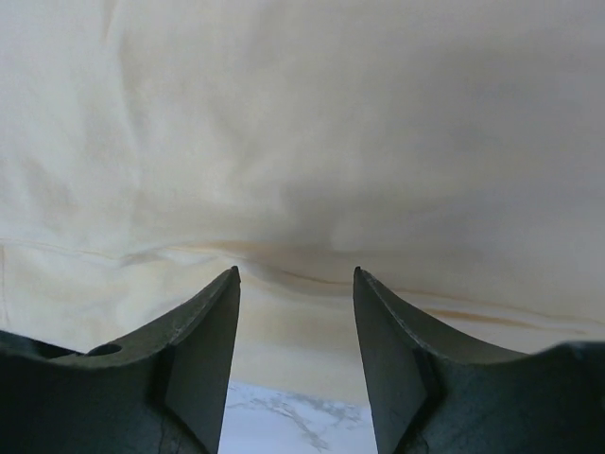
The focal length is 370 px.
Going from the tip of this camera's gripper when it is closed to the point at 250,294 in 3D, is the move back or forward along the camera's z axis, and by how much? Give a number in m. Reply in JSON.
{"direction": "forward", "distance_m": 0.035}

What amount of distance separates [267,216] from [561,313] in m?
0.134

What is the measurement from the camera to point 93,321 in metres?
0.233

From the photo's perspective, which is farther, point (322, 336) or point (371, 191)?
point (322, 336)

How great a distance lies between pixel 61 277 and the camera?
0.213 meters

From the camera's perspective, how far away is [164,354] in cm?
7.1

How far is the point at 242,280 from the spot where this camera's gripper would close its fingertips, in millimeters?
40

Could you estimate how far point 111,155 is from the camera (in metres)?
0.151

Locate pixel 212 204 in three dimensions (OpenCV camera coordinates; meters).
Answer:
(-0.038, -0.010, 0.159)

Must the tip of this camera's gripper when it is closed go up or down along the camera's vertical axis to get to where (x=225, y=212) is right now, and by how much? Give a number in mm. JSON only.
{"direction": "up", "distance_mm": 27}

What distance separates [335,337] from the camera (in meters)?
0.192

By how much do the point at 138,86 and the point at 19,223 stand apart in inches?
4.56

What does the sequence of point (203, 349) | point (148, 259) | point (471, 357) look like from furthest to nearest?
point (148, 259) > point (203, 349) > point (471, 357)

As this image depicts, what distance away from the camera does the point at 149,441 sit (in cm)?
6.6

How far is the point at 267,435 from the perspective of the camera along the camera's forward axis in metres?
0.274

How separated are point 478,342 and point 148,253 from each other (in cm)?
16.1

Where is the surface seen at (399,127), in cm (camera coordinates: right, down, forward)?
(3.4, -3.5, 12.9)

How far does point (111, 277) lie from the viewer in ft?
0.683

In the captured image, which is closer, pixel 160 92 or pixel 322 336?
pixel 160 92

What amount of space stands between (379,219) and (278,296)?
65mm

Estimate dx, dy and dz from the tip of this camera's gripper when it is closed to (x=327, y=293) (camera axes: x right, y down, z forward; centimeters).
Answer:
(1.5, 1.0, 2.6)

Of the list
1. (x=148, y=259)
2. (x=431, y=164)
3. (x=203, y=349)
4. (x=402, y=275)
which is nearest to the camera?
(x=203, y=349)

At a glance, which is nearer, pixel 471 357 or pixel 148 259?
pixel 471 357

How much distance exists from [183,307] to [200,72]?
0.083 meters

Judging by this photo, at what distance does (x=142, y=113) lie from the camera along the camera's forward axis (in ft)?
0.464

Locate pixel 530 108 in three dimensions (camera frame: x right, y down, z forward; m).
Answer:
(0.076, -0.040, 0.121)

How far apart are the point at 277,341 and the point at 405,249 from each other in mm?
90
